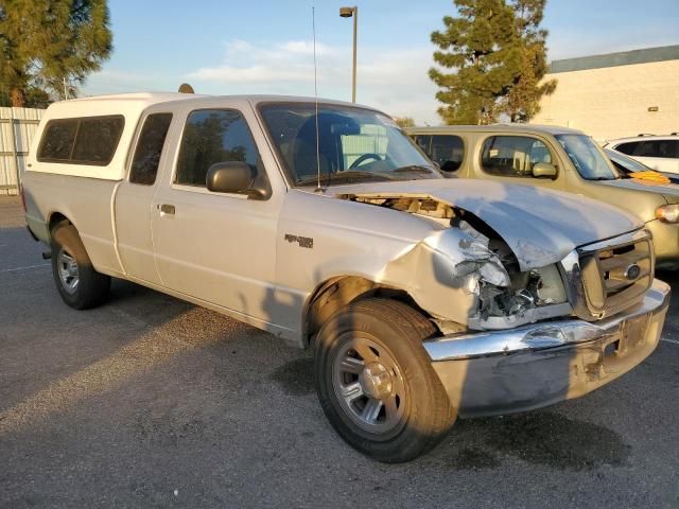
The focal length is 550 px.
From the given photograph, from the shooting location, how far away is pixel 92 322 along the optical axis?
5.11m

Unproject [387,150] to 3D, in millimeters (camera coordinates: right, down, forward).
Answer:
(371, -804, 4234)

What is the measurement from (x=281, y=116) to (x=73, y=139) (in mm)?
2735

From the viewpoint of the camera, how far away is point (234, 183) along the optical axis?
333cm

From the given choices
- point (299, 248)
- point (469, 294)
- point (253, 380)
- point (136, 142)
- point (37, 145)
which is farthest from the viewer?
point (37, 145)

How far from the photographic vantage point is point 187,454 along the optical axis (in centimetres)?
296

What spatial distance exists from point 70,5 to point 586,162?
17.0m

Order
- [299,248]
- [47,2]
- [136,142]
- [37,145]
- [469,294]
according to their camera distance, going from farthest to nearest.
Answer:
[47,2]
[37,145]
[136,142]
[299,248]
[469,294]

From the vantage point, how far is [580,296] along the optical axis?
2.72 metres

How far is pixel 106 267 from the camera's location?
496 centimetres

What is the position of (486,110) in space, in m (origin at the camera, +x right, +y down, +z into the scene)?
(7.85, -7.68, 29.39)

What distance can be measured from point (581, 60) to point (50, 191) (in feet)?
95.7

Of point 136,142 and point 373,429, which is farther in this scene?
point 136,142

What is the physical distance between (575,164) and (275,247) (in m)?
4.69

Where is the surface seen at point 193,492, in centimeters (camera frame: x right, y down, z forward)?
(-70, 115, 265)

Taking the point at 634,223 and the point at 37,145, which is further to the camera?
the point at 37,145

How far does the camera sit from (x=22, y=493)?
261 cm

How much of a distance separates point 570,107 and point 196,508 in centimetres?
3040

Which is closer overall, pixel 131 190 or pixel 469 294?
pixel 469 294

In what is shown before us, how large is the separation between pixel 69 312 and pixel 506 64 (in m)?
26.9

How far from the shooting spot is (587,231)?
9.64 feet

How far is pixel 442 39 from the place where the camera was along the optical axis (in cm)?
2934

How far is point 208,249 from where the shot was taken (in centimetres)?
381
